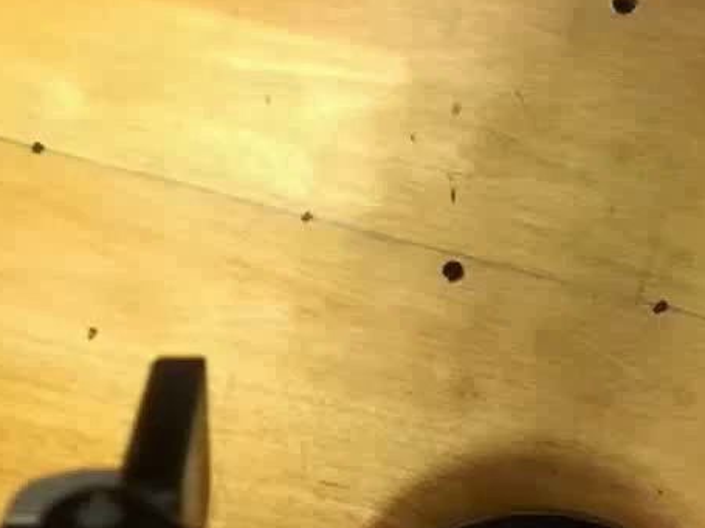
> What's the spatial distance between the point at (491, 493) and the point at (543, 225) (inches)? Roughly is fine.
roughly 5 inches
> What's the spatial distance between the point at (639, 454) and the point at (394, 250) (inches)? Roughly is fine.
roughly 6 inches
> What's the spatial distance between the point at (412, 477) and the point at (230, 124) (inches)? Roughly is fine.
roughly 8 inches
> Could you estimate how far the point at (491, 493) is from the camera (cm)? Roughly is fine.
roughly 55 centimetres
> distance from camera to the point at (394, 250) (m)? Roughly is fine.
roughly 0.55 metres
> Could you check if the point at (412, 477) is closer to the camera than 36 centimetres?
no
